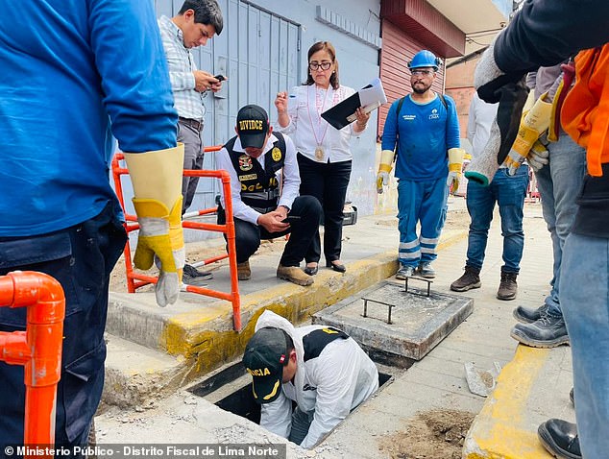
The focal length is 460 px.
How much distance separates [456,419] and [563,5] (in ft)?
6.71

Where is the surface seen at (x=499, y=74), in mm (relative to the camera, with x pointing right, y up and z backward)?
(553, 439, -1308)

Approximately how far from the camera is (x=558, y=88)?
183 cm

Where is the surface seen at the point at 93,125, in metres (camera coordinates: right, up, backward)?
(-0.60, 0.30, -1.31)

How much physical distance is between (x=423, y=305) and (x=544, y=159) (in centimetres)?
197

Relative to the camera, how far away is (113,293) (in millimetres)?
3191

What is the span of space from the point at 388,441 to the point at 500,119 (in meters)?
1.53

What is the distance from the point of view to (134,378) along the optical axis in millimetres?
2381

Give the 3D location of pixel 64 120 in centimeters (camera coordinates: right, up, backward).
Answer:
(-64, 29, -123)

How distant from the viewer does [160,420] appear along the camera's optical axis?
2299 mm

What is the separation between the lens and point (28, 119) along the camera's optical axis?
46.0 inches

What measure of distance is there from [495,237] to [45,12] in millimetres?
8239

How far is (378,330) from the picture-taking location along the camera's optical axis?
10.7 feet

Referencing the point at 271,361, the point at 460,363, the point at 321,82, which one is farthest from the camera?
the point at 321,82

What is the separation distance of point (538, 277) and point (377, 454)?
13.1ft

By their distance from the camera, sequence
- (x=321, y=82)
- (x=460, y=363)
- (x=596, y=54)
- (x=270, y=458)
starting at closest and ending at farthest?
(x=596, y=54) → (x=270, y=458) → (x=460, y=363) → (x=321, y=82)

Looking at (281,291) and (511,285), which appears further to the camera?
(511,285)

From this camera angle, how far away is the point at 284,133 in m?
3.92

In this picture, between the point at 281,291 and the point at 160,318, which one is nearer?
the point at 160,318

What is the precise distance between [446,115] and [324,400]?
9.55 feet

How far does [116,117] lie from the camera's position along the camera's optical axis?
4.17 feet

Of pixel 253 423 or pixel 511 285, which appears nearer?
pixel 253 423

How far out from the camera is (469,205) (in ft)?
14.2
